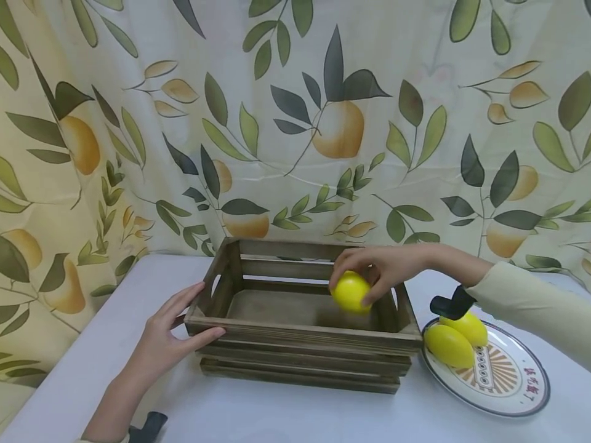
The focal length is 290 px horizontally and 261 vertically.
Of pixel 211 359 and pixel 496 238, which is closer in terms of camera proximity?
pixel 211 359

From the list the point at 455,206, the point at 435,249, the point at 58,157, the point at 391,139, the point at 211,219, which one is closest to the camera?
the point at 435,249

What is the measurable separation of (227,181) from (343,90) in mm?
281

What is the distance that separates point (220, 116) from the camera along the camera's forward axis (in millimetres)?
505

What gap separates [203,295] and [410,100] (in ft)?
1.54

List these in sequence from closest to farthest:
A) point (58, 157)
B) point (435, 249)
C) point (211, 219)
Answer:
point (435, 249) → point (58, 157) → point (211, 219)

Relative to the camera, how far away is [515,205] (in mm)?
588

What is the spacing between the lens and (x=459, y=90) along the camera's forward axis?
47.5 cm

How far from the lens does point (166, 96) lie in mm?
508

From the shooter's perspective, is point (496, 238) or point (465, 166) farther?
point (496, 238)

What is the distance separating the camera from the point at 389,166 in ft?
1.84

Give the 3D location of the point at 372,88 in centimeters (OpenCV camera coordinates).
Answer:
(11.9, -22.9, 46.5)

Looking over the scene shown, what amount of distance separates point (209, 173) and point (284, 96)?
0.23 m

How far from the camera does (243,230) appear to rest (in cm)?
66.1

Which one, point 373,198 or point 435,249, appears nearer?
point 435,249

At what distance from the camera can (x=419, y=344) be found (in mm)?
361

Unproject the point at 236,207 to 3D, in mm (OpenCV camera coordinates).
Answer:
(-130, -33, 635)

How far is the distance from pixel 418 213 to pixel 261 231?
1.090 ft

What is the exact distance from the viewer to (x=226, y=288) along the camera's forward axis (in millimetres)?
545

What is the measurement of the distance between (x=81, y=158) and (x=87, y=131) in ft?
0.21

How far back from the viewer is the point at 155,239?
0.70 meters

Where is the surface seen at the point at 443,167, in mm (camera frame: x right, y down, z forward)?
(271, -109, 553)

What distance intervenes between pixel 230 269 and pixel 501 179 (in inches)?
21.47
